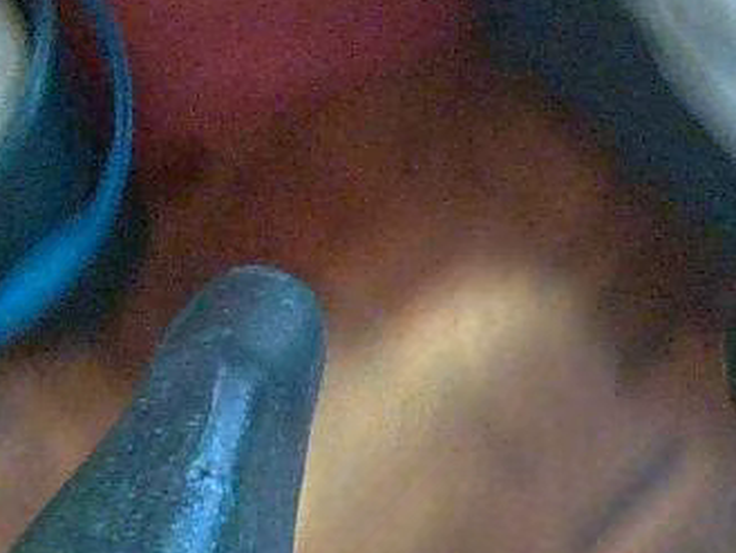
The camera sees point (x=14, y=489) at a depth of 74.3 cm.
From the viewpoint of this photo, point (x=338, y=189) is 81.2 cm away.
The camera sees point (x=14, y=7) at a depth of 64.1 cm.
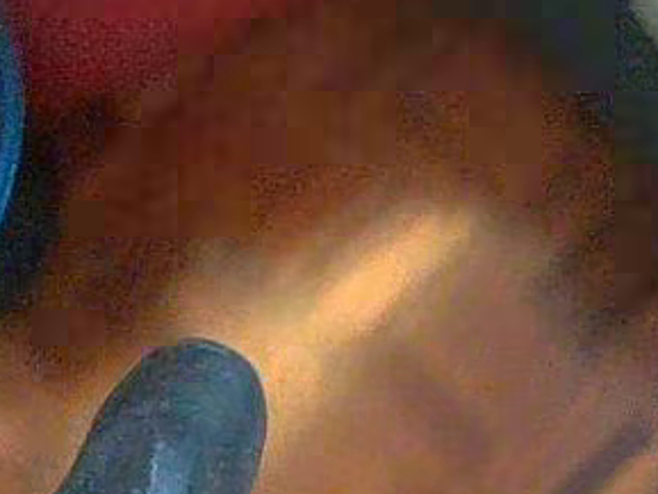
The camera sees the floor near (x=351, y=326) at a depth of 67.9 cm.
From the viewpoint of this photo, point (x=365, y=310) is 68.0 cm away.
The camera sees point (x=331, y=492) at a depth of 65.4 cm.
